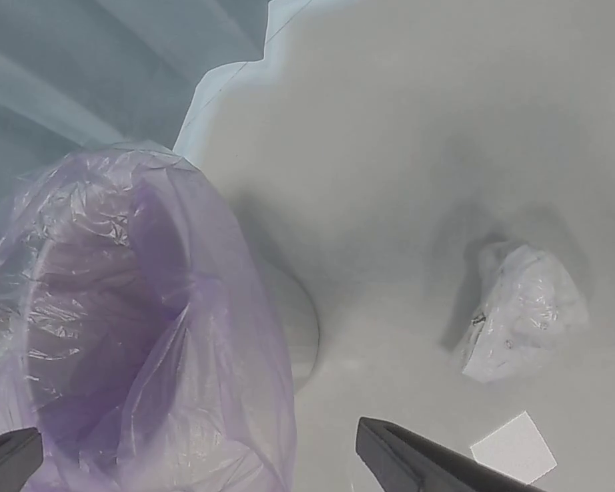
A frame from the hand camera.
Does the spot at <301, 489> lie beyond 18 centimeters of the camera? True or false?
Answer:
true
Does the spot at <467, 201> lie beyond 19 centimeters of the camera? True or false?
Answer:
true
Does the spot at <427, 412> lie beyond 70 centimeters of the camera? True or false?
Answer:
false
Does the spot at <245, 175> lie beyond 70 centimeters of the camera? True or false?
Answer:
false
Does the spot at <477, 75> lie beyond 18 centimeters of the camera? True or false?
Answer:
true
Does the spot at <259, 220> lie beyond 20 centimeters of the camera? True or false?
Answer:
true
